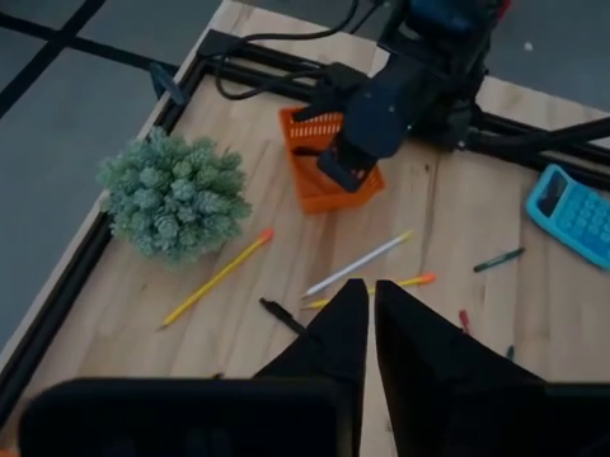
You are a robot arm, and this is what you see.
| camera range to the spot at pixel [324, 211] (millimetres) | 568 |
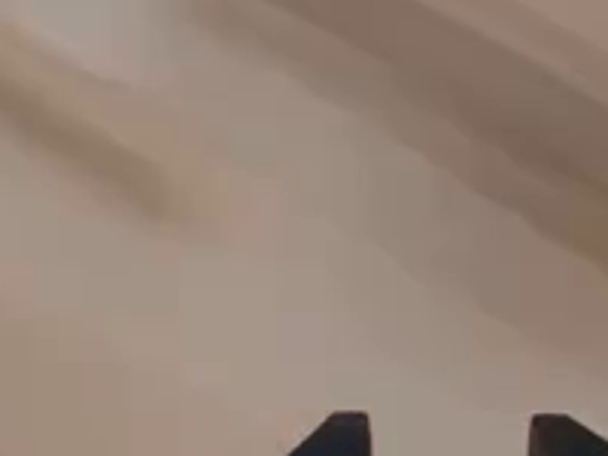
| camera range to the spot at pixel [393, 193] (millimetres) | 200 |
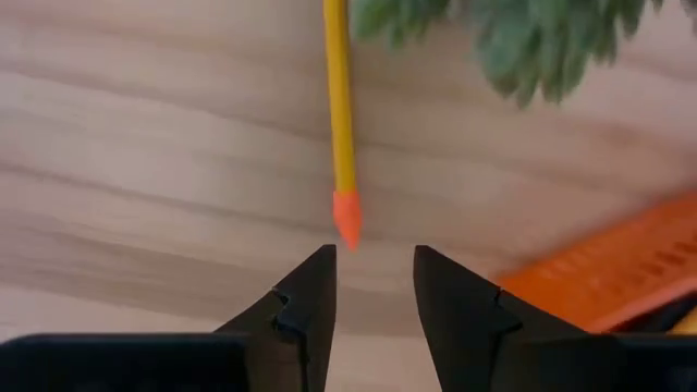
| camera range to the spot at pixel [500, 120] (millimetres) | 143 |
